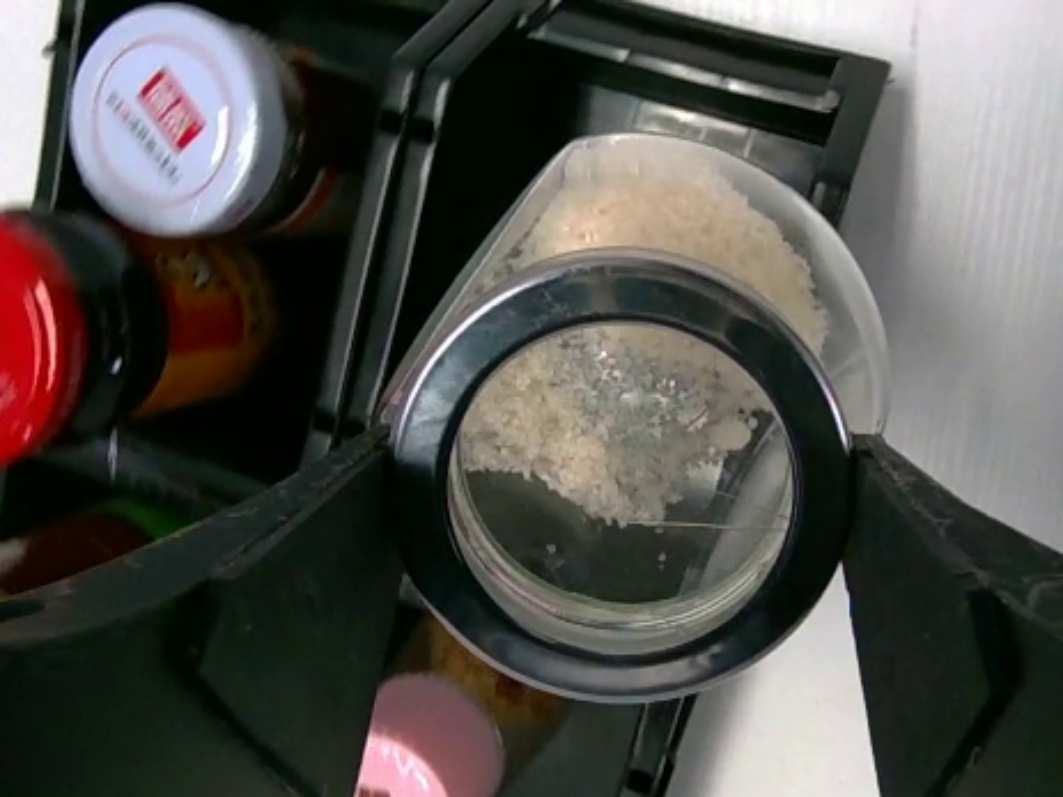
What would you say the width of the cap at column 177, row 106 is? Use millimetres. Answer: Around 63 mm
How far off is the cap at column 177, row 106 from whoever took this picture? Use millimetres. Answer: Around 241 mm
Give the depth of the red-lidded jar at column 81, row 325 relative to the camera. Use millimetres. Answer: Around 222 mm
